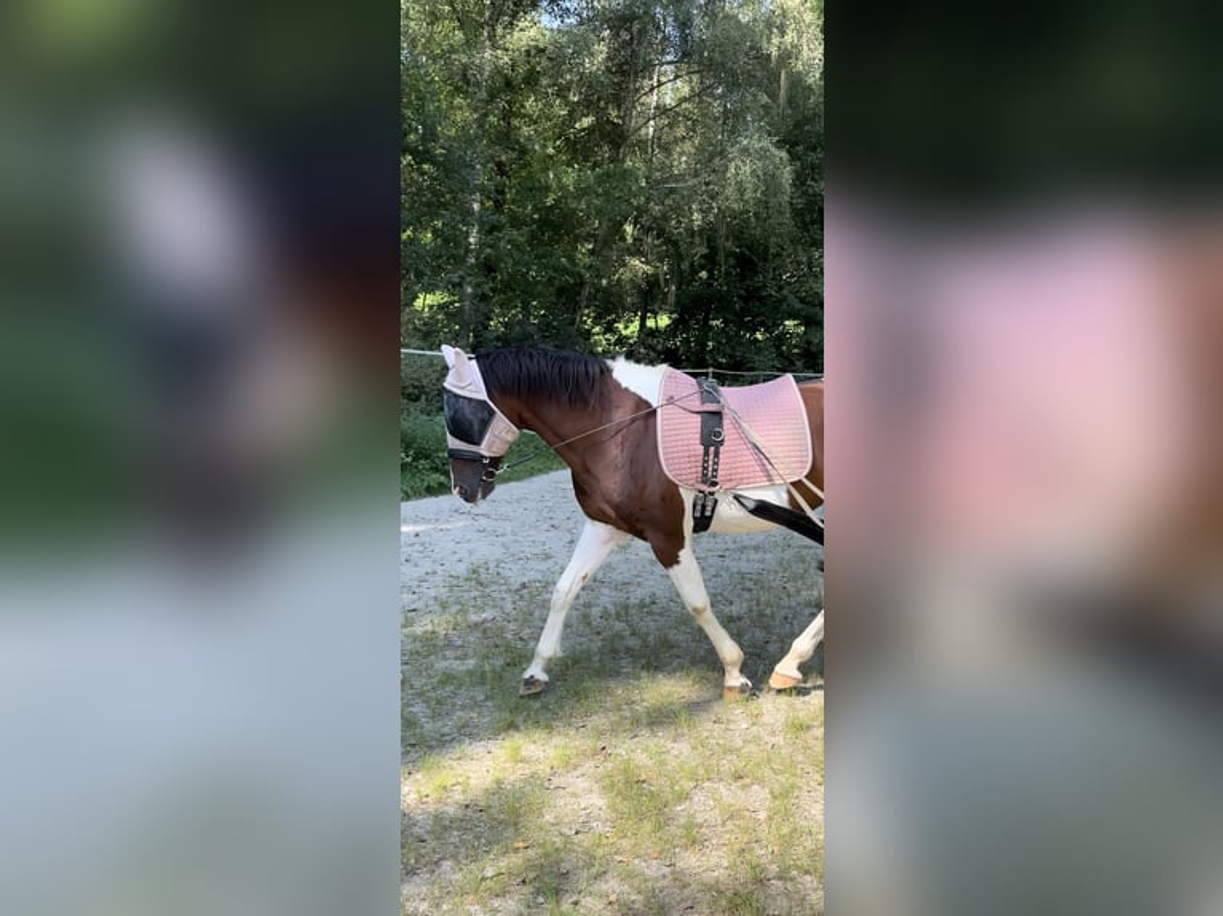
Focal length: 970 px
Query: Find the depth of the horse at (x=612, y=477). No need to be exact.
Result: around 4.7 meters
